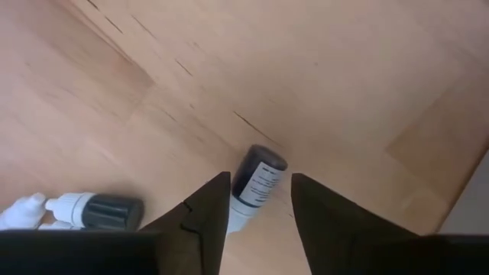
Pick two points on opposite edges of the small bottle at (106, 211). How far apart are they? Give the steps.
Real span: about 4.8 cm
Opposite edges: (46, 208), (143, 213)
Apparent span = sqrt((143 - 46)^2 + (213 - 208)^2) = 97 px
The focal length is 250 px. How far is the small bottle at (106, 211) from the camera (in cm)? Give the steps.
Distance from the camera = focal length * real span / apparent span = 250 * 4.8 / 97 = 12.4 cm
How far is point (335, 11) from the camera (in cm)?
10.4
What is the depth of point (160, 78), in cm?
11.8
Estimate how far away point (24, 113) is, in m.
0.131
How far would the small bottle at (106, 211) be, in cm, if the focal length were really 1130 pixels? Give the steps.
Distance from the camera = focal length * real span / apparent span = 1130 * 4.8 / 97 = 55.9 cm
